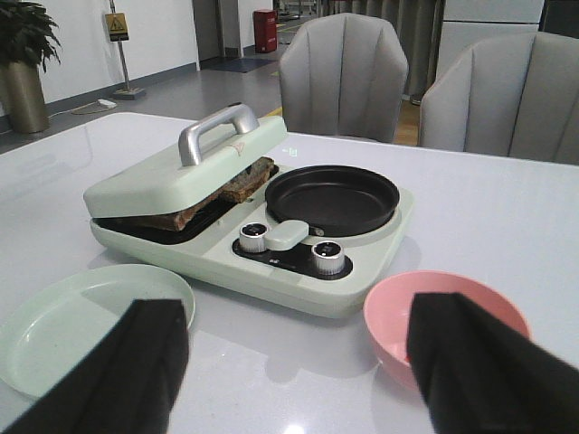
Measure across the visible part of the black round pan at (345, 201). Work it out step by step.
True span: about 15.6 cm
Opposite edges: (266, 201), (398, 201)
Span in the image = 398 - 266 = 132 px
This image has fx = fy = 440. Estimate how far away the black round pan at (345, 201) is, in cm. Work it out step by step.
Distance from the camera = focal length * true span / span in the image = 440 * 15.6 / 132 = 52.0 cm
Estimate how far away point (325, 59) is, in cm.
175.6
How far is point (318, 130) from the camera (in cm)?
185.1
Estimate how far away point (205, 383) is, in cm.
39.4
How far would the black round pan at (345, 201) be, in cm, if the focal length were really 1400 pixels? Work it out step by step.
Distance from the camera = focal length * true span / span in the image = 1400 * 15.6 / 132 = 165.5 cm
